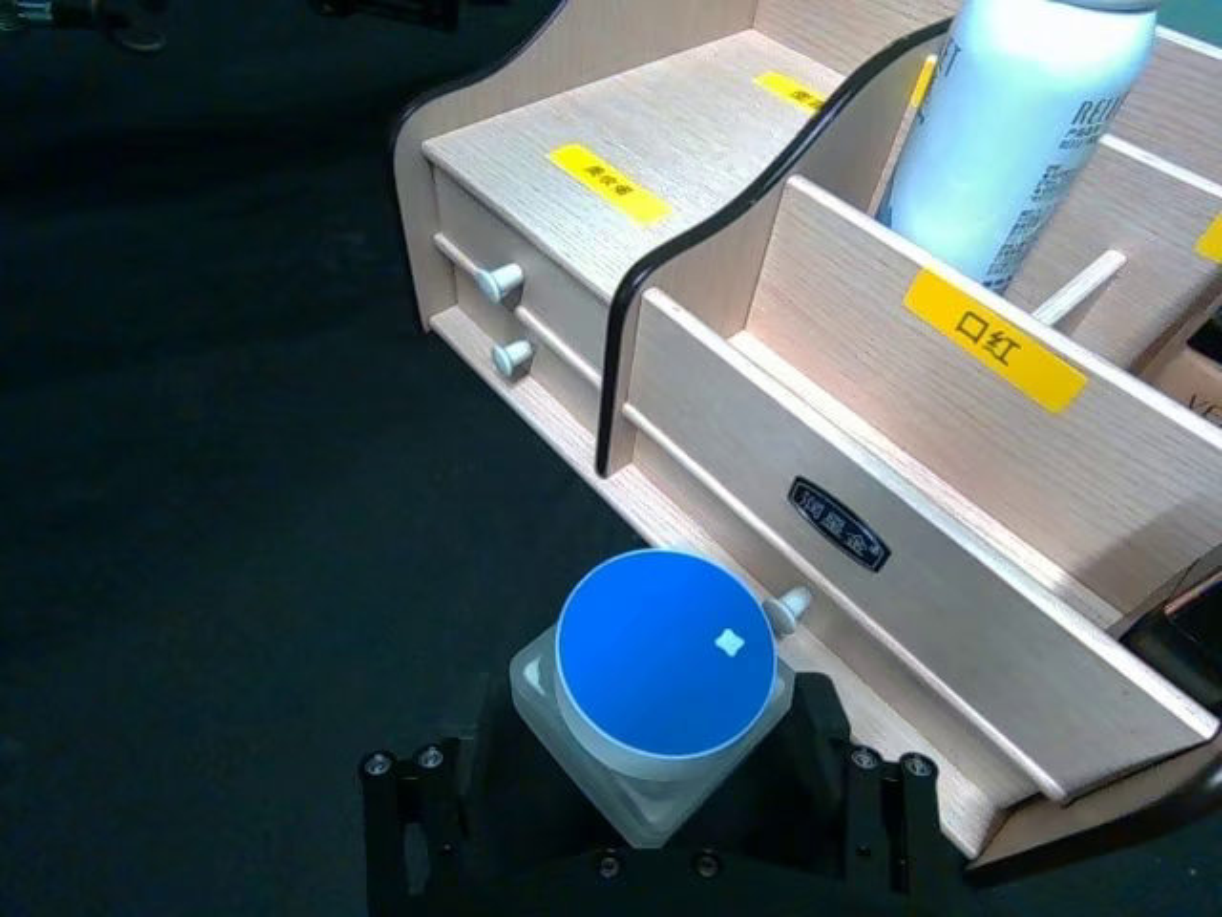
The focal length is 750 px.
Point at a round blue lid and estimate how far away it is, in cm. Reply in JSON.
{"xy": [663, 640], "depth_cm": 18.0}
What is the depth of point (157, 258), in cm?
33.5
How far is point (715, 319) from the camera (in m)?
0.246
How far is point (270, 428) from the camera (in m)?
0.281
